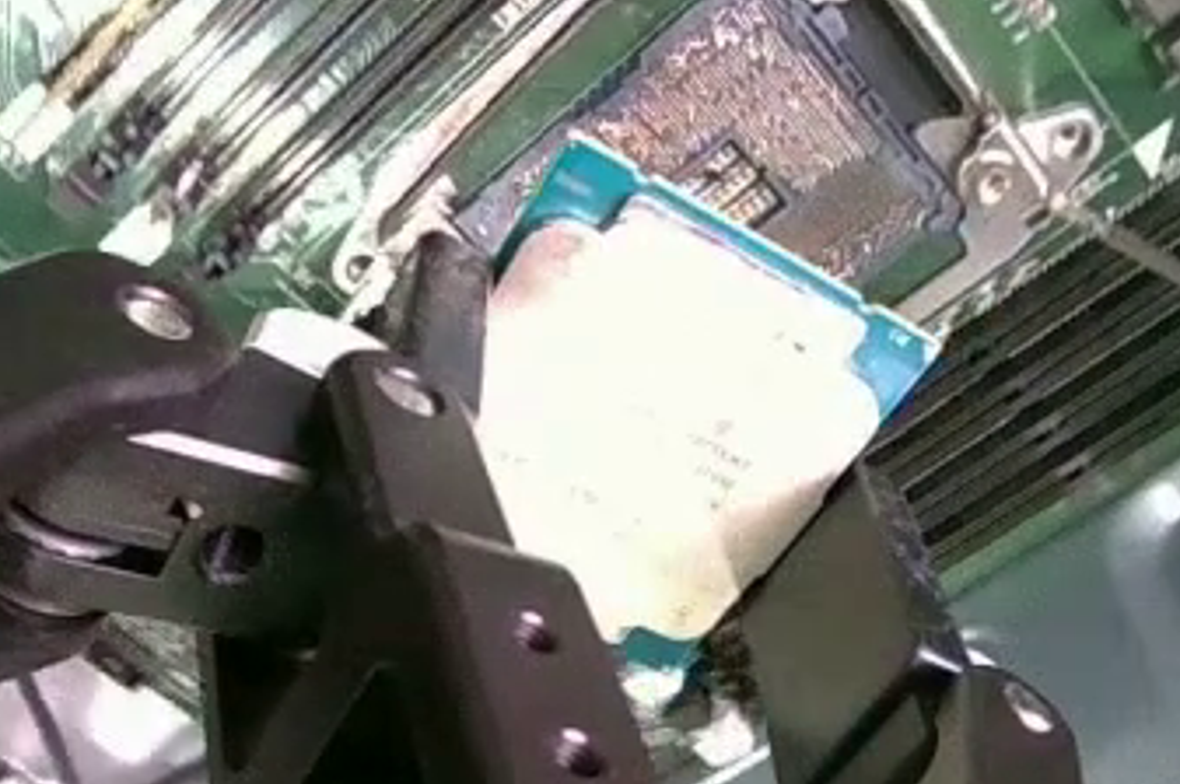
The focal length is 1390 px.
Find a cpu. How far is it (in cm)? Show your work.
Pixel: (691, 414)
Endpoints: (503, 272), (806, 515)
Size in the image = sqrt((806 - 503)^2 + (515 - 272)^2) = 388 px
Physical size: about 4.4 cm
Depth = focal length * physical size / size in the image = 1390 * 4.4 / 388 = 15.8 cm
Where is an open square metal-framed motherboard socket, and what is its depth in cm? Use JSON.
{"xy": [807, 96], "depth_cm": 19.9}
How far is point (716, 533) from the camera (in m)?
0.16
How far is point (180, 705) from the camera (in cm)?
27.3
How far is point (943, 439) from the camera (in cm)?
23.3
